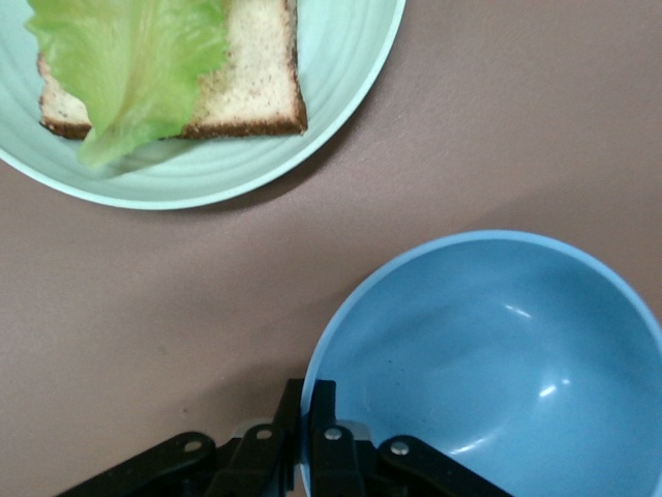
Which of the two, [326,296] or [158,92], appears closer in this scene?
[158,92]

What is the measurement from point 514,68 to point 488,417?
15.6cm

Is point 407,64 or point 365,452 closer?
point 365,452

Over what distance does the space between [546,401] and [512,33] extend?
0.529 feet

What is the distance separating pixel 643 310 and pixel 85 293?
228mm

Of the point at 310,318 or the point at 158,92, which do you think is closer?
the point at 158,92

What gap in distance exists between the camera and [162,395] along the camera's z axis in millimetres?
194

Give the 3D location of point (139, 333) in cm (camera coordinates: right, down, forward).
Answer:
(-9.4, 3.9, 19.1)

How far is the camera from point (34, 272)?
0.620 feet

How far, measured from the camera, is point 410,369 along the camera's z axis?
0.580ft

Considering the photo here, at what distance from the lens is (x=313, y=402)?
0.141m

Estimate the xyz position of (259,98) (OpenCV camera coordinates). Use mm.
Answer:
(-30, -62, 160)

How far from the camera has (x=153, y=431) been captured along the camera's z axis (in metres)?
0.196

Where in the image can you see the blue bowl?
(497,352)

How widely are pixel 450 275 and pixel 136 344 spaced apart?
0.149 metres

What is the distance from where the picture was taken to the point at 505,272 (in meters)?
0.158

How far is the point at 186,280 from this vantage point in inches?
7.40

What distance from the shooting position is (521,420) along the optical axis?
172mm
